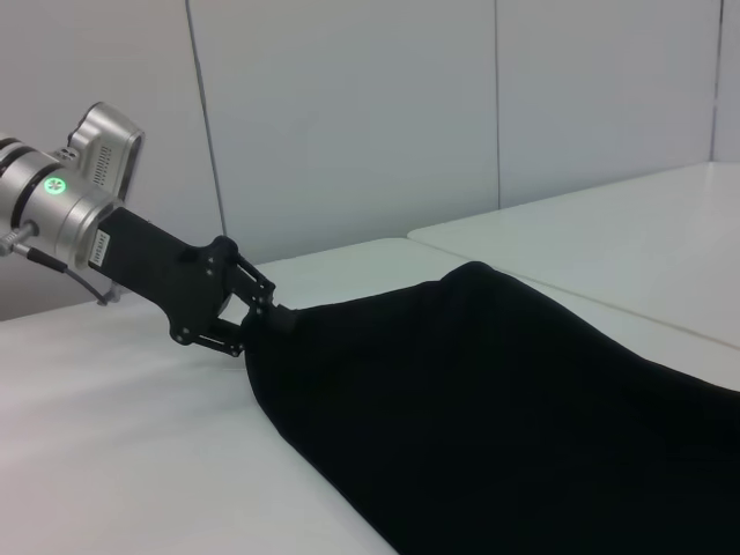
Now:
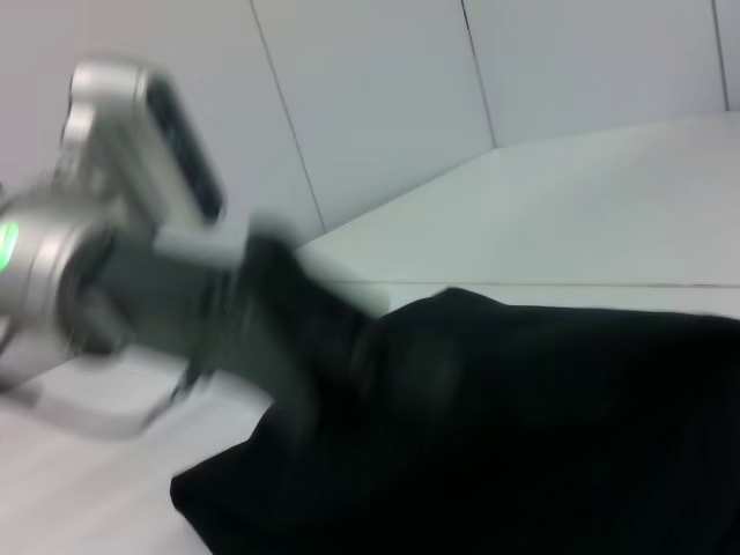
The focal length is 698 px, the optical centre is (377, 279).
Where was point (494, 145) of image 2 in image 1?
[710, 157]
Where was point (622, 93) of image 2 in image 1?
out of view
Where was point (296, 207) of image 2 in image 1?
[477, 175]
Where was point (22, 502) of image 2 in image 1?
[149, 415]
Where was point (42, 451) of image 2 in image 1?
[179, 364]
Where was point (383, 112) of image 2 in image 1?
[598, 94]
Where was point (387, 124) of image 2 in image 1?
[599, 108]
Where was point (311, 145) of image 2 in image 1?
[511, 113]
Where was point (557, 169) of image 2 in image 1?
out of view
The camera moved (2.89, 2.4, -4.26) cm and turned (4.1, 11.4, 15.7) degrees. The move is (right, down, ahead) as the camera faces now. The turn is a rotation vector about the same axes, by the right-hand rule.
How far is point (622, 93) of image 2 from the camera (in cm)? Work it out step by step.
Same point in image 1: out of view, so can't triangulate
Depth ≈ 108.1 cm
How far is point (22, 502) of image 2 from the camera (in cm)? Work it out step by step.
Same point in image 1: (149, 415)
Lens distortion: small
Without the rotation = (149, 415) rotated by (-4.1, -11.4, -15.7) degrees = (37, 565)
Disparity in y = 565 - 502 = 63 px
Pixels from centre = 565 - 279 = 286 px
Depth = (focal length · move down - pixels from centre · move ahead) / disparity = (698 · 2.4 - 286 · (-4.26)) / 63 = (1675.2 - (-1218.36)) / 63 = 2893.56 / 63 = 45.9 cm
